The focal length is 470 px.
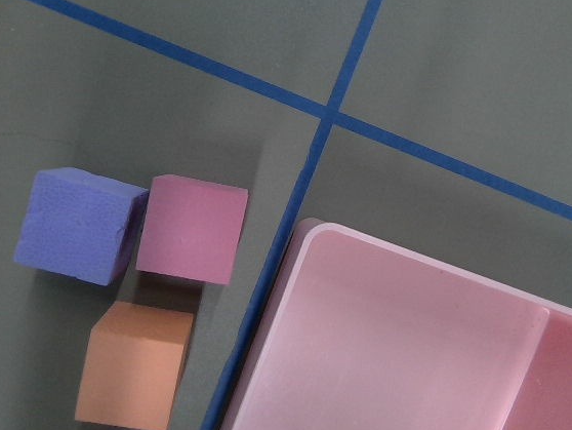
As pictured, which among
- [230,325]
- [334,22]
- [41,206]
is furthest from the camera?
[230,325]

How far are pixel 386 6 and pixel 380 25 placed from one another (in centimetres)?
1.4

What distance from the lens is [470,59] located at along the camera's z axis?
1.168 ft

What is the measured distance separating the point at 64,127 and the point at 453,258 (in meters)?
0.310

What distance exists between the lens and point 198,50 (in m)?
0.338

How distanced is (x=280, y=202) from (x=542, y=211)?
0.211 meters

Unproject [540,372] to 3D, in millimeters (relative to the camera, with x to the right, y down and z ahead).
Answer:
(204, 125, 379)

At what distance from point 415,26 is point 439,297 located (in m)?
0.209

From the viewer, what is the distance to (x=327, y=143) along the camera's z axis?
35.6 centimetres

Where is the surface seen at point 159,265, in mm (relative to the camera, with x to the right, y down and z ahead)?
(-79, 31, 298)

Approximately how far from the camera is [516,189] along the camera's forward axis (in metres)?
0.373

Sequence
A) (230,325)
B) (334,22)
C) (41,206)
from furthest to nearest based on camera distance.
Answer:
(230,325) → (334,22) → (41,206)

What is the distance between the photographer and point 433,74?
355 mm

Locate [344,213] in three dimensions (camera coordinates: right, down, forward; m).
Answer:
(0.045, -0.001, 0.364)

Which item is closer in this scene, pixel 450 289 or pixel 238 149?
pixel 238 149

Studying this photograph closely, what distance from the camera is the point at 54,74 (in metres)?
0.332

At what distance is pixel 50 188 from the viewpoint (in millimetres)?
286

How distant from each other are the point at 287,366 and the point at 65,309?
174 millimetres

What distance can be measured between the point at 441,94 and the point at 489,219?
0.105 meters

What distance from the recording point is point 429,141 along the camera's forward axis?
0.362 metres

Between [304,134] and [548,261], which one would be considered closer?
[304,134]

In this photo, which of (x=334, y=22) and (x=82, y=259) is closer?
(x=82, y=259)

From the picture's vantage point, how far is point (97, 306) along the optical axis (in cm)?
35.7
